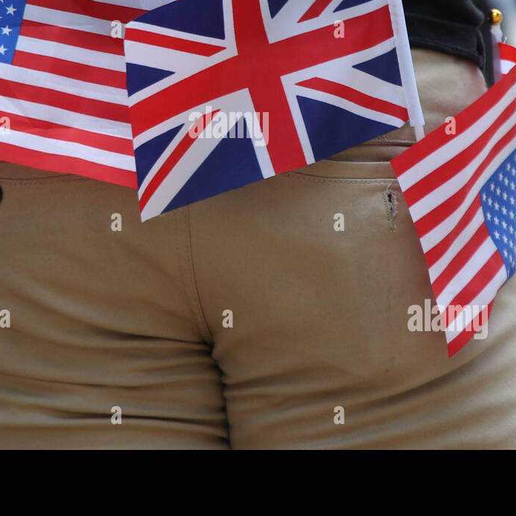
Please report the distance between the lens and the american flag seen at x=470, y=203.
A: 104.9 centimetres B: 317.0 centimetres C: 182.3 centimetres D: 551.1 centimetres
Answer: A: 104.9 centimetres
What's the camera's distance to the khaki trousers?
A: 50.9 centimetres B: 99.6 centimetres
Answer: B: 99.6 centimetres
